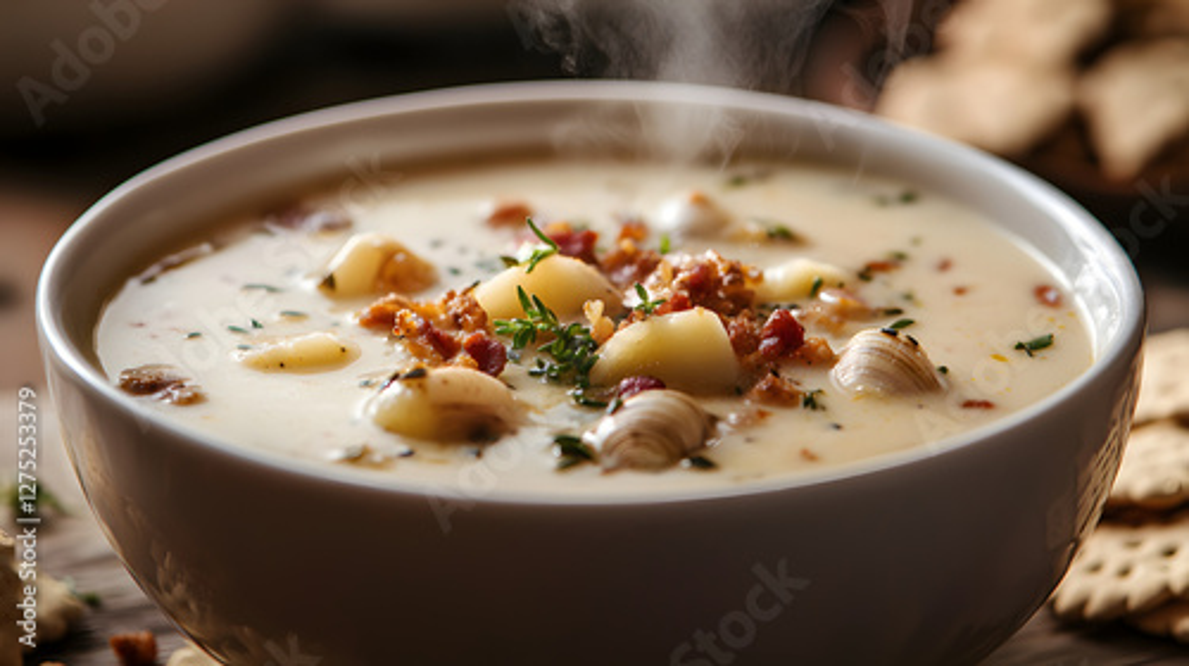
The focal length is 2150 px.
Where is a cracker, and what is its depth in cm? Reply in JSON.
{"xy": [978, 101], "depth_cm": 47.5}
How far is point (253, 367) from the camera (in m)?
0.293
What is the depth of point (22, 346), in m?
0.435
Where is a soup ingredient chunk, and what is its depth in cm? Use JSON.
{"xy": [445, 405], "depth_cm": 27.0}
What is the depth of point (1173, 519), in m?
0.322
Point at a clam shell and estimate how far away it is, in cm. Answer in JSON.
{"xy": [652, 431], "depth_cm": 26.2}
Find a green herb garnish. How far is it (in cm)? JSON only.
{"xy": [557, 348], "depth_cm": 29.0}
